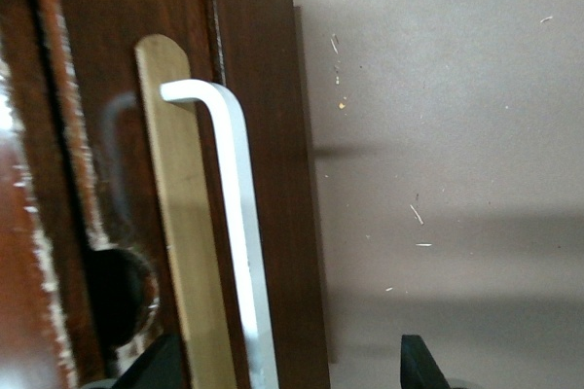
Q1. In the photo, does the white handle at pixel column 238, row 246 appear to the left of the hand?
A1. Yes

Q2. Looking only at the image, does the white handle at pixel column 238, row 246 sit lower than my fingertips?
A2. No

